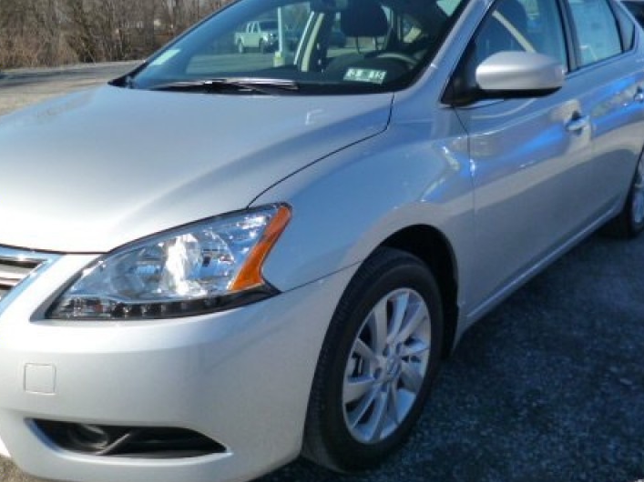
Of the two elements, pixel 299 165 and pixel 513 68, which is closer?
pixel 299 165

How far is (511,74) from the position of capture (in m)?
2.36

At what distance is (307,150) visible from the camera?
1920 mm

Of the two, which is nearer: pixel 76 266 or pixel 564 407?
pixel 76 266

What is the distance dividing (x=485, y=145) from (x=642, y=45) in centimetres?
247

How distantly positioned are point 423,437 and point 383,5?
1767mm

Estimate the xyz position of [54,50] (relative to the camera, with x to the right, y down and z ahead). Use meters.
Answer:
(-12.29, -8.77, 29.93)

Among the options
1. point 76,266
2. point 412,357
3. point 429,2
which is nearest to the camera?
point 76,266

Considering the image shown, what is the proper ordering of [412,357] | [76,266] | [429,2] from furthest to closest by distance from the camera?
[429,2] > [412,357] > [76,266]

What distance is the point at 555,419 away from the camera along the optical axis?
2527 mm

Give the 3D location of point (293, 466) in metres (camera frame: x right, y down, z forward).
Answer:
(-0.10, 0.75, 2.25)

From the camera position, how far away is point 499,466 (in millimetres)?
2265

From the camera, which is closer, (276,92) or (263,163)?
(263,163)

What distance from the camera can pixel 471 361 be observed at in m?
2.95

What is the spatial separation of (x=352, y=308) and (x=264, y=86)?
1032mm

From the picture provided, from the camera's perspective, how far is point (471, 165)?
241 cm

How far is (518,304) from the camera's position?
3.53 metres

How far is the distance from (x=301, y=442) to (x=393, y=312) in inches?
20.5

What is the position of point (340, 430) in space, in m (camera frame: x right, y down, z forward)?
(0.05, 0.55, 1.96)

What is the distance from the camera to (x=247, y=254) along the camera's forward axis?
5.45ft

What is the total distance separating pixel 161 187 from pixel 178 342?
435mm

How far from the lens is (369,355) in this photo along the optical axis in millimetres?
2067

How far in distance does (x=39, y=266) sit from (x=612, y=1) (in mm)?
3809
